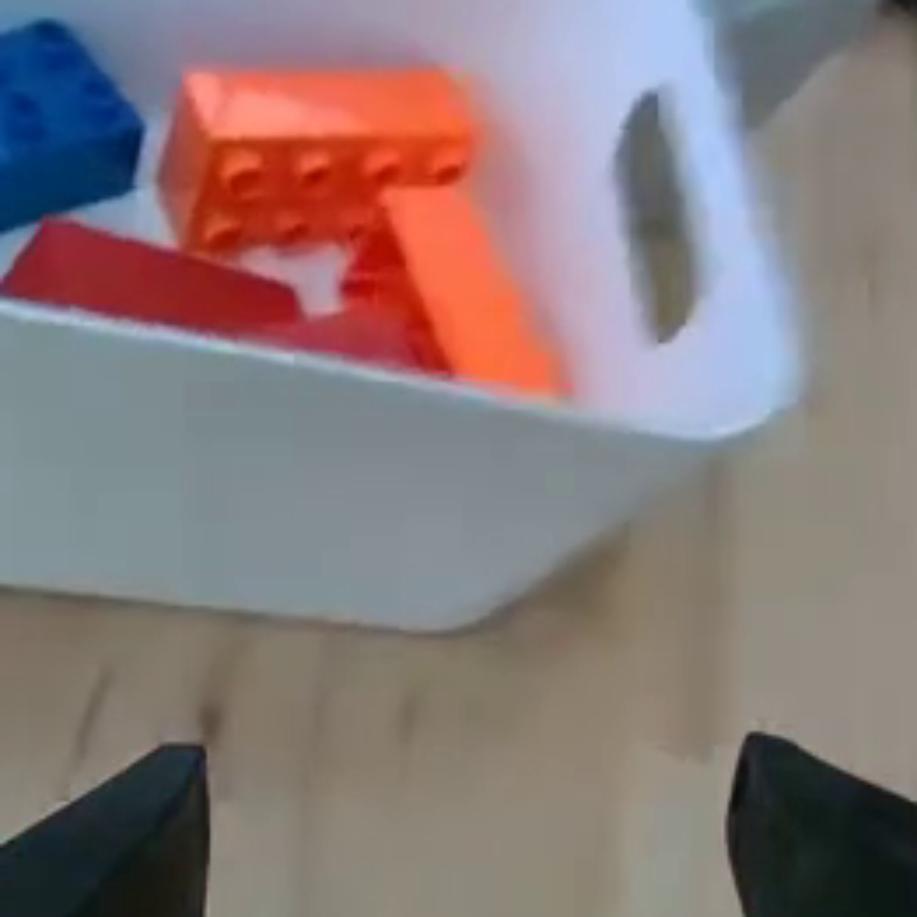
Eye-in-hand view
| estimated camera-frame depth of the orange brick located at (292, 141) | 230 mm |
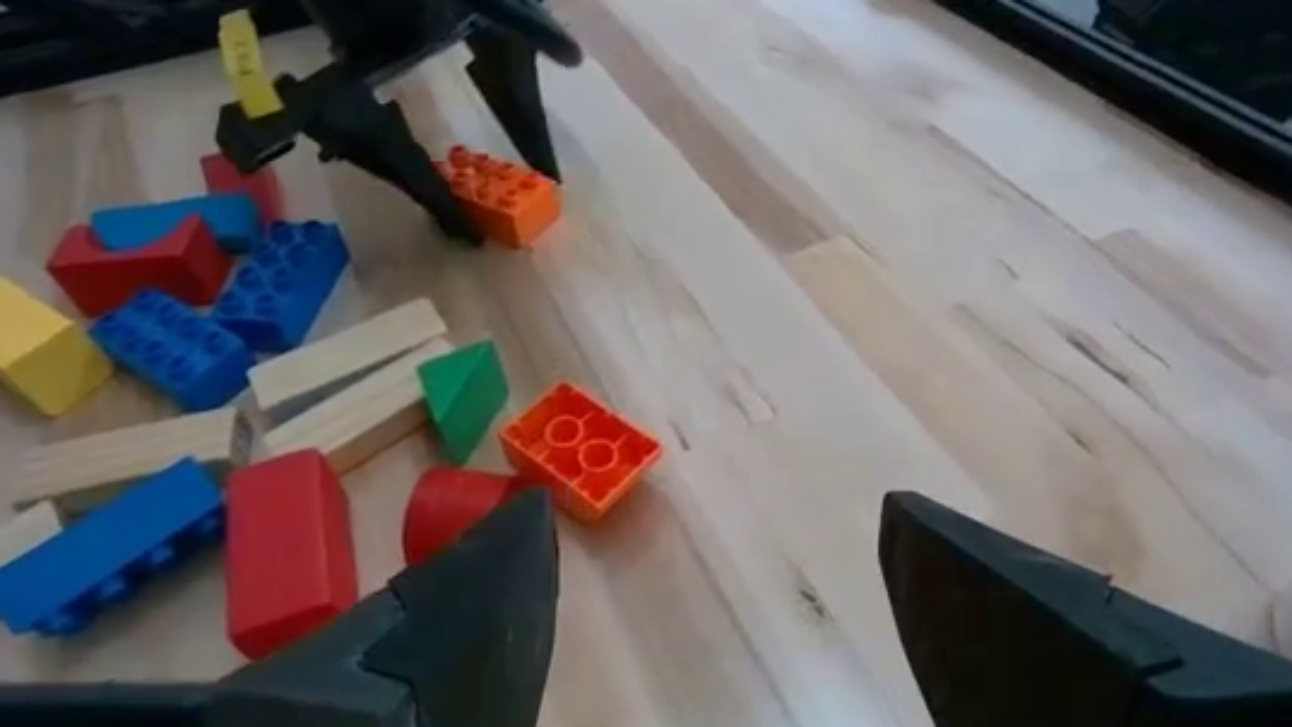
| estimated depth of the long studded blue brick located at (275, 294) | 321 mm |
